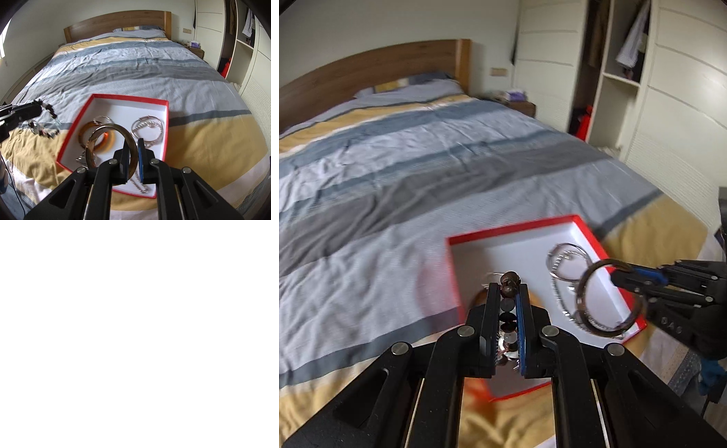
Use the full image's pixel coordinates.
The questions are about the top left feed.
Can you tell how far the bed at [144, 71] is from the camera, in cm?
40.8
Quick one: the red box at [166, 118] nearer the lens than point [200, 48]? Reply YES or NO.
YES
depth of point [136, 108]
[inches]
10.7
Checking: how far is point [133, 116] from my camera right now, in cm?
25.7
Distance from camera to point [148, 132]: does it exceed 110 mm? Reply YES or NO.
YES
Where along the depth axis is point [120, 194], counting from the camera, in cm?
14.2
